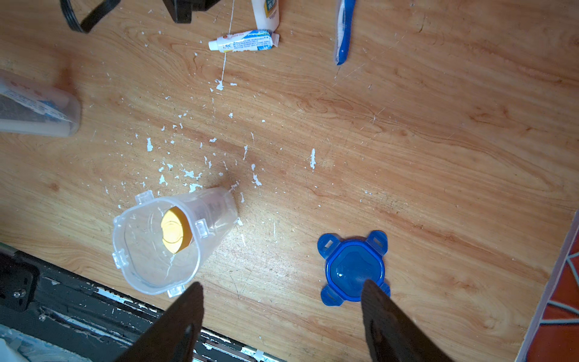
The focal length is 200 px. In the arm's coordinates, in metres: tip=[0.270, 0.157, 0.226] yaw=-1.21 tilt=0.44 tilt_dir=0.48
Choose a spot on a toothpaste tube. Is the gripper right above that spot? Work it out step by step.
Toothpaste tube: pixel (254, 39)
Going straight down, the gripper lands at: (292, 209)
Offset right in the image ~ -0.055 m
Offset up in the image ~ 0.225 m
Image right, in the arm's axes = (cos(yaw), sin(yaw)) = (cos(-1.21), sin(-1.21)) = (0.353, -0.936)
Image up, in the arm's axes = (-sin(yaw), cos(yaw)) = (0.936, 0.353)
Move = offset right * image right + offset up * image up = -0.055 * (0.353, -0.936) + 0.225 * (0.936, 0.353) = (0.191, 0.131) m
Goal = tip + move = (0.270, 0.157) + (0.191, 0.131) = (0.461, 0.288) m
Distance to move = sqrt(0.191**2 + 0.131**2) = 0.232 m
Lined up (within 0.02 m)? 0.232 >= 0.02, so no
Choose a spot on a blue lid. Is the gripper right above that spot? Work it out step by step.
Blue lid: pixel (354, 263)
Going straight down, the gripper lands at: (292, 209)
Offset right in the image ~ 0.093 m
Offset up in the image ~ -0.074 m
Image right, in the arm's axes = (cos(yaw), sin(yaw)) = (cos(-1.21), sin(-1.21)) = (0.353, -0.936)
Image up, in the arm's axes = (-sin(yaw), cos(yaw)) = (0.936, 0.353)
Move = offset right * image right + offset up * image up = 0.093 * (0.353, -0.936) + (-0.074) * (0.936, 0.353) = (-0.036, -0.113) m
Goal = tip + move = (0.270, 0.157) + (-0.036, -0.113) = (0.234, 0.044) m
Distance to move = sqrt((-0.036)**2 + (-0.113)**2) = 0.119 m
Lined up (within 0.02 m)? 0.119 >= 0.02, so no
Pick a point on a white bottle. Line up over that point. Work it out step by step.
White bottle: pixel (268, 23)
Going straight down, the gripper lands at: (292, 209)
Offset right in the image ~ -0.035 m
Offset up in the image ~ 0.244 m
Image right, in the arm's axes = (cos(yaw), sin(yaw)) = (cos(-1.21), sin(-1.21)) = (0.353, -0.936)
Image up, in the arm's axes = (-sin(yaw), cos(yaw)) = (0.936, 0.353)
Move = offset right * image right + offset up * image up = -0.035 * (0.353, -0.936) + 0.244 * (0.936, 0.353) = (0.216, 0.119) m
Goal = tip + move = (0.270, 0.157) + (0.216, 0.119) = (0.486, 0.276) m
Distance to move = sqrt(0.216**2 + 0.119**2) = 0.247 m
Lined up before moving (within 0.02 m)? 0.247 >= 0.02, so no
